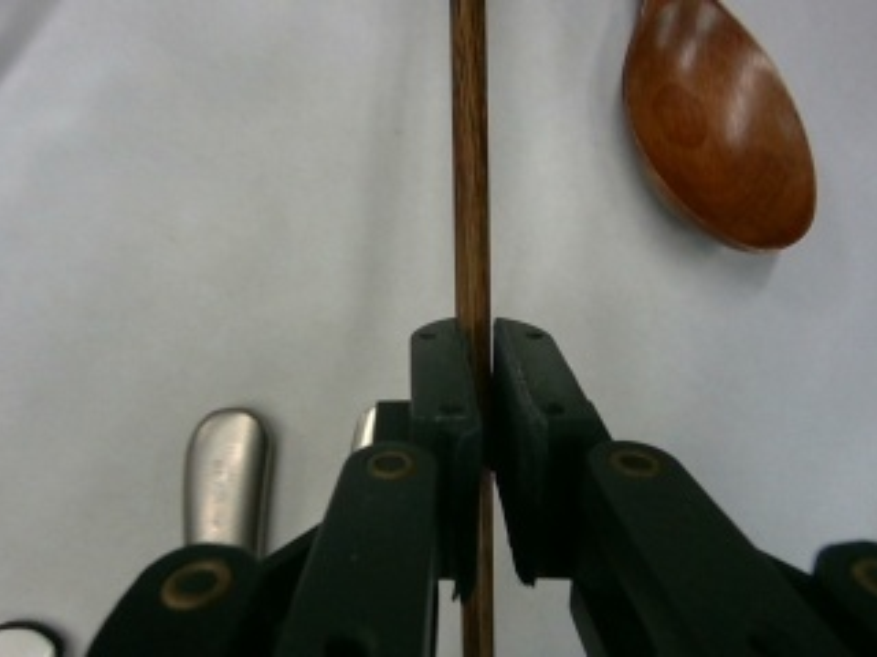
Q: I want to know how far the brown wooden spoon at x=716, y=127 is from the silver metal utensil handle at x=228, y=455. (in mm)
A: 141
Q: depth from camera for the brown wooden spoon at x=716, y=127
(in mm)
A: 148
